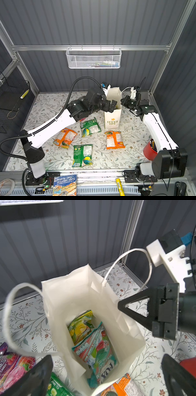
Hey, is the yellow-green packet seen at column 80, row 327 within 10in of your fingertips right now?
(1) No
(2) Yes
1
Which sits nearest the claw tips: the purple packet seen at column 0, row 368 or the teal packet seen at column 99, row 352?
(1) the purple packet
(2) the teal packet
2
